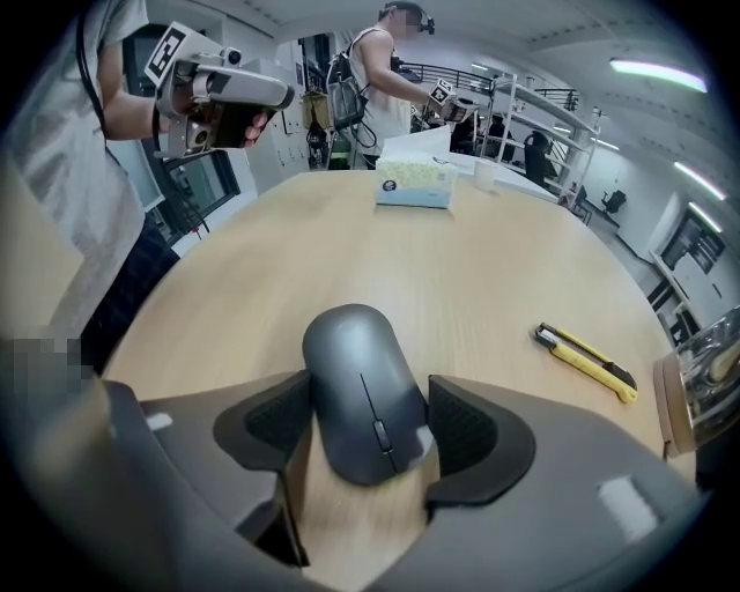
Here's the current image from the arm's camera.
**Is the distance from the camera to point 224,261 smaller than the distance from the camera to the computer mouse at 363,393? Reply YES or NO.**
NO.

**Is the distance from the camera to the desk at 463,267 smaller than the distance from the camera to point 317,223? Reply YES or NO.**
YES.

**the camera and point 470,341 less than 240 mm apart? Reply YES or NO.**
YES.

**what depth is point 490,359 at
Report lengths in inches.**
4.5 in.

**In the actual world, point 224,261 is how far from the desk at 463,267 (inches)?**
12.5 in.

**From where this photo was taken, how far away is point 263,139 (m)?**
1.348 m.

